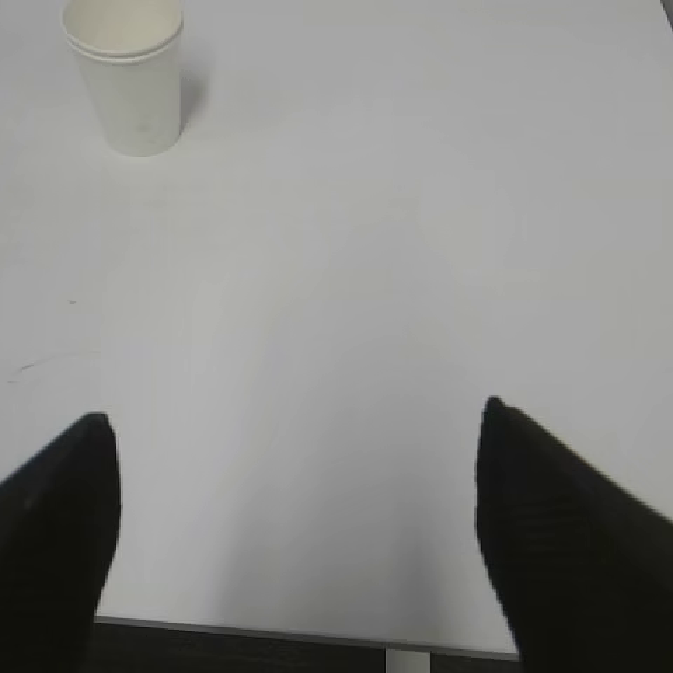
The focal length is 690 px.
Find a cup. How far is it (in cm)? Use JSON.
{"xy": [136, 104], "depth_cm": 42.9}
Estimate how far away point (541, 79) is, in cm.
55.3
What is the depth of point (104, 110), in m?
0.437
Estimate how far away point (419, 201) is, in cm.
46.6
